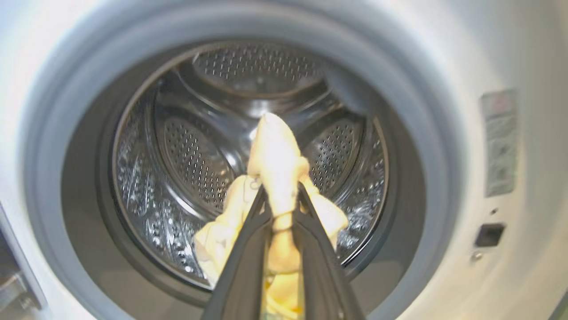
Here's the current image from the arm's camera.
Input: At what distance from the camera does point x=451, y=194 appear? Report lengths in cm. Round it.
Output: About 15 centimeters
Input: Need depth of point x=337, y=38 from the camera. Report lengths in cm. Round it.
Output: About 12 centimeters
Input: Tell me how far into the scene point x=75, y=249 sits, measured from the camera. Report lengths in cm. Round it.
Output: About 16 centimeters
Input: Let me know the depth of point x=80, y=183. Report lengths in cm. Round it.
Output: About 16 centimeters
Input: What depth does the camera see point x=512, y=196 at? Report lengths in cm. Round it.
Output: About 15 centimeters
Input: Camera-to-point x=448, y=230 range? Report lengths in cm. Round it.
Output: About 16 centimeters
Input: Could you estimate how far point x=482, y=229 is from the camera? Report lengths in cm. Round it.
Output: About 16 centimeters
